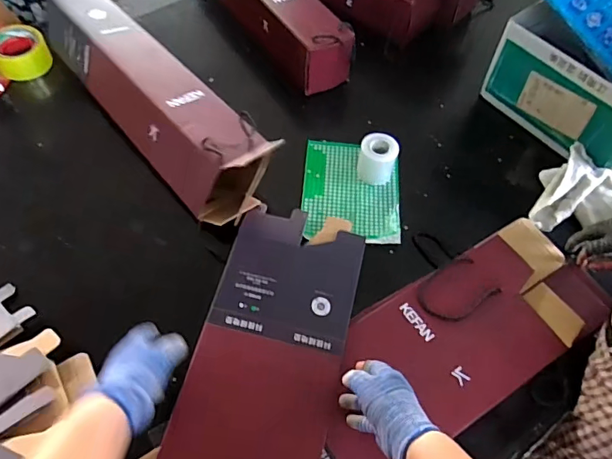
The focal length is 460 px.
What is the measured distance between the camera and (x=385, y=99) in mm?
911

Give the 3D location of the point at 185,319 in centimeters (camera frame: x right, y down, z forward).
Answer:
(-17.8, 13.3, 66.7)

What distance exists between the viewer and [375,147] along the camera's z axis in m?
0.755

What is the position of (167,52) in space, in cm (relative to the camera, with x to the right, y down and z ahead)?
(-23.4, -29.7, 79.9)

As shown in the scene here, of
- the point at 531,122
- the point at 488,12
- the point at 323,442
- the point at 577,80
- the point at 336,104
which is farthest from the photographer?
the point at 488,12

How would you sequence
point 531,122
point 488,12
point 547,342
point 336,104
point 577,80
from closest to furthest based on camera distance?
point 547,342, point 577,80, point 531,122, point 336,104, point 488,12

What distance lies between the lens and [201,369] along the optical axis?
1.939ft

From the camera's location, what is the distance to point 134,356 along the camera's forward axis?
47.9cm

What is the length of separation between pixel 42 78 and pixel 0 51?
0.075 meters

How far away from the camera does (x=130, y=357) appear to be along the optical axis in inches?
18.75

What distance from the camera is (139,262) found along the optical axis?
2.252ft

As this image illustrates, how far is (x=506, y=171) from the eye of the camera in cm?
81.3

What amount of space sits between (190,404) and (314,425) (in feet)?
0.528

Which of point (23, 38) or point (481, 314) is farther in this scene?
point (23, 38)

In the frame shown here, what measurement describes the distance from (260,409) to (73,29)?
2.273ft

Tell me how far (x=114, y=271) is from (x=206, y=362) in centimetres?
20.2

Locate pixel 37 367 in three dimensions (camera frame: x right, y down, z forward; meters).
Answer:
(-0.337, 0.174, 0.564)

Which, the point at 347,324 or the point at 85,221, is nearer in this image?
the point at 347,324

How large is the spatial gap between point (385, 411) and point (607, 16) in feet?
1.983

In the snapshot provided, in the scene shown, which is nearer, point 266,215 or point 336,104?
point 266,215

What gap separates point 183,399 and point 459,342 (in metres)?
0.383

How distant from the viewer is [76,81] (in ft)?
2.960

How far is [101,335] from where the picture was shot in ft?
2.023
